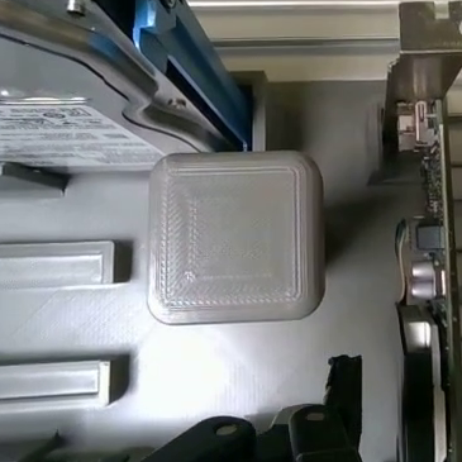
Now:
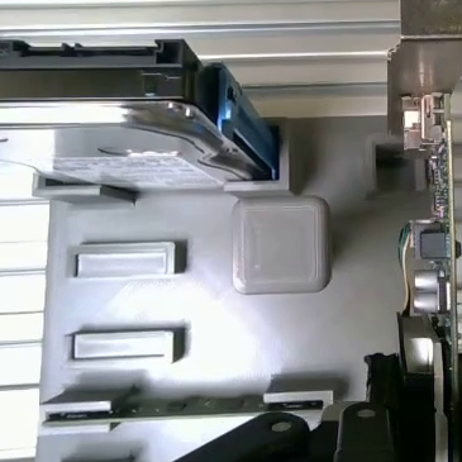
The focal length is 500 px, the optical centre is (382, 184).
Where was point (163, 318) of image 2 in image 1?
[99, 342]
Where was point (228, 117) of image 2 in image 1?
[151, 25]
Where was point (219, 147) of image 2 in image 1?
[152, 92]
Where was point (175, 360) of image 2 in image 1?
[113, 399]
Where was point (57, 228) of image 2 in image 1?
out of view
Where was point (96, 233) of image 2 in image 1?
[12, 231]
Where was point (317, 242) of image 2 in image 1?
[299, 230]
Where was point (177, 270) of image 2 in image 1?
[118, 278]
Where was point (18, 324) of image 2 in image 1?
out of view
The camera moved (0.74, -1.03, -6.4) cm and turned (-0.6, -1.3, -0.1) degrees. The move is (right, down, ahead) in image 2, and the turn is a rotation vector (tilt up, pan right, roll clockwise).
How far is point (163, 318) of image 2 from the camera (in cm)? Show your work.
Same point in image 1: (99, 342)
Lens distortion: small
With the camera's turn undone = (99, 342) rotated by (0.6, 1.3, 0.1) degrees = (114, 334)
Parallax in x = 114 - 163 = -49 px
Pixels from centre = 114 - 382 = -268 px
Depth = (focal length * move right - pixels from centre * move ahead) / parallax = (500 * 0.74 - (-268) * (-6.4)) / (-49) = (370 - 1715.2) / (-49) = -1345.2 / (-49) = 27.5 cm
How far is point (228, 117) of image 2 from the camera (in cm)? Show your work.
Same point in image 1: (151, 25)
Lens distortion: small
With the camera's turn undone = (151, 25) rotated by (0.6, 1.3, 0.1) degrees = (164, 20)
Parallax in y = 20 - 117 = -97 px
Pixels from centre = 20 - 184 = -164 px
Depth = (focal length * move down - pixels from centre * move ahead) / parallax = (500 * (-1.03) - (-164) * (-6.4)) / (-97) = (-515 - 1049.6) / (-97) = -1564.6 / (-97) = 16.1 cm
